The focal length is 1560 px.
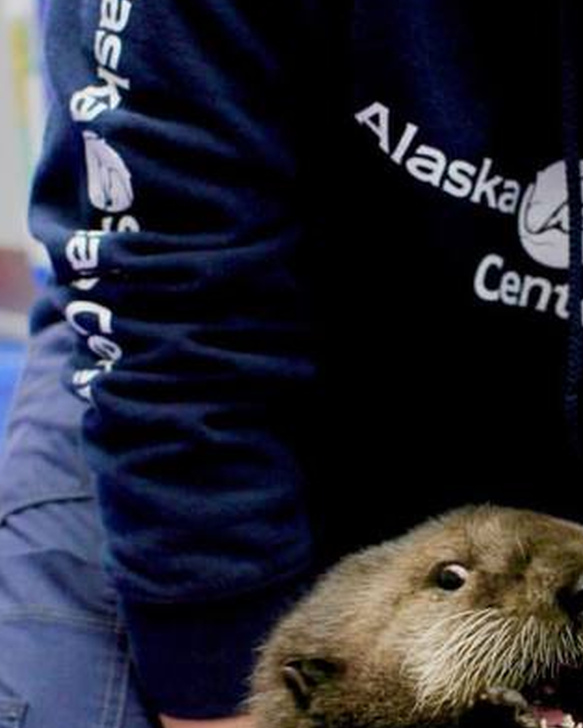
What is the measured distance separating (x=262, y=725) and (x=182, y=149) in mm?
427

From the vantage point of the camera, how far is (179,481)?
1178mm

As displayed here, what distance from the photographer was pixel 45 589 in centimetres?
137

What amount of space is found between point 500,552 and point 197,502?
0.31m

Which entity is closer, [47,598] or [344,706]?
[344,706]

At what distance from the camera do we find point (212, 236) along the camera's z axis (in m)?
1.17

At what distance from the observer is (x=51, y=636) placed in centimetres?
134

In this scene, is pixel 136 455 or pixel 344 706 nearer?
pixel 344 706

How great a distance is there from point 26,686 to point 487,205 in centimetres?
55

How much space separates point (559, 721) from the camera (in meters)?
0.85

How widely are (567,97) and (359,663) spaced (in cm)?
47

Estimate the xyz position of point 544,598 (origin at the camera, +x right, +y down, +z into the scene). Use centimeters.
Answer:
(14, 13, 89)

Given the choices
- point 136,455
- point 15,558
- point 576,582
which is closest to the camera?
point 576,582

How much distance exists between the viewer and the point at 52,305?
1.51 meters

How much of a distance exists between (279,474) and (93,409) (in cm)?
15

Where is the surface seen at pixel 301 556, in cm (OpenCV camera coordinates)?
(1, 15, 121)

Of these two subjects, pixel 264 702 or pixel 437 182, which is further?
pixel 437 182

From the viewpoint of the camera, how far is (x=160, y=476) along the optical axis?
1.18m

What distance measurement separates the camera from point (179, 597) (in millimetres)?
1181

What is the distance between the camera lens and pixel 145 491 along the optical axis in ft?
3.85

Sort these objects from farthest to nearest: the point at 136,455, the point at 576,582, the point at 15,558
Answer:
the point at 15,558
the point at 136,455
the point at 576,582

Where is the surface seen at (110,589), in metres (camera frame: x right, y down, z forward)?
(-0.16, 0.19, 1.36)

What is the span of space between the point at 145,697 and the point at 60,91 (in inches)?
19.5
